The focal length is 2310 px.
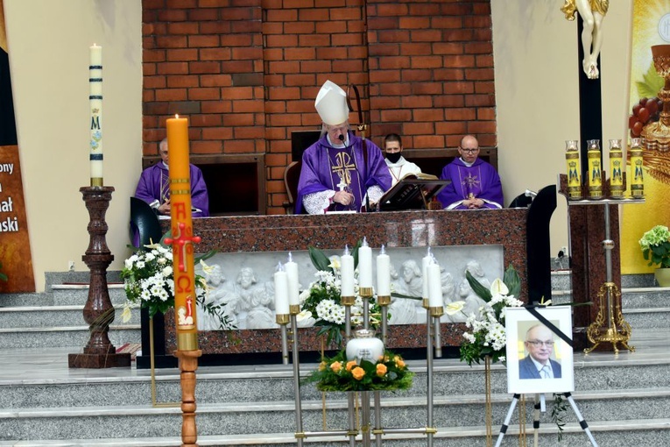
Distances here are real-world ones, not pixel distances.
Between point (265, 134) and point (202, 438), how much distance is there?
10685mm

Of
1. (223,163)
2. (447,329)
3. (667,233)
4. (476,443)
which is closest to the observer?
(476,443)

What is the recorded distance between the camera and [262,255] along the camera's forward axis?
1297 cm

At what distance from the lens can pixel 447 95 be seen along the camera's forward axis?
21.7m

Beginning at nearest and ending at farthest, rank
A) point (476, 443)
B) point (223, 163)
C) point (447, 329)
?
point (476, 443)
point (447, 329)
point (223, 163)

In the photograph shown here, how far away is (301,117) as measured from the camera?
2162cm

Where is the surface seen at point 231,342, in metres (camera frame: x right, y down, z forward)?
(-0.58, 0.66, 12.95)

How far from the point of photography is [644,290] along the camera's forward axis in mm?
17000

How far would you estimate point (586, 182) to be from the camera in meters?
13.3

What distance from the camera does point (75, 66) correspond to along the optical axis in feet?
60.6

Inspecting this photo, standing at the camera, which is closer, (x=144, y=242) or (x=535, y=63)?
(x=144, y=242)

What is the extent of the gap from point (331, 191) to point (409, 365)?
2.41 metres

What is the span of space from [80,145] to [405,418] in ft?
25.4

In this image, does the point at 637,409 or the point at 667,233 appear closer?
the point at 637,409

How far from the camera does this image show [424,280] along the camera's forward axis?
8.70 m

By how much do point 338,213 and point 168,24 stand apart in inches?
342

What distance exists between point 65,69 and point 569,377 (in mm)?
9433

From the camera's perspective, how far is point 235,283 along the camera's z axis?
1302 centimetres

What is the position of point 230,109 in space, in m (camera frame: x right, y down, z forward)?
(-0.96, -1.05, 21.31)

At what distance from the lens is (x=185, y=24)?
2147 cm

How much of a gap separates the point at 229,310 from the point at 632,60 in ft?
19.4

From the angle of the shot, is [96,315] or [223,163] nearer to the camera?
[96,315]

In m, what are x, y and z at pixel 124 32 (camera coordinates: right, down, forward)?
(-1.87, -1.69, 20.56)
